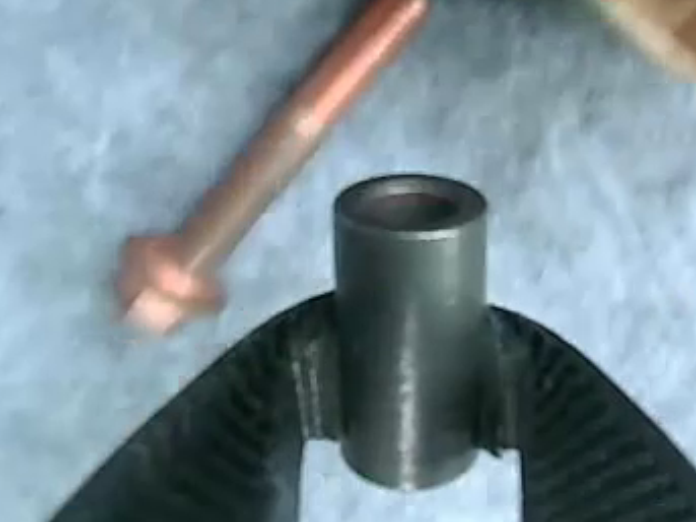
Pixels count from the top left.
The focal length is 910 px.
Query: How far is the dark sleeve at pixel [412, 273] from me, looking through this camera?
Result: about 10.4 cm
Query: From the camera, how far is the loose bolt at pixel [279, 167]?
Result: about 15.3 cm
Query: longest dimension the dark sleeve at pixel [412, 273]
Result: about 3.9 cm
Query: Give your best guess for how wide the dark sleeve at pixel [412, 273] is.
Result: about 1.9 cm
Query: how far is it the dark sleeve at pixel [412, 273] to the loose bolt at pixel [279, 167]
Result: about 5.6 cm
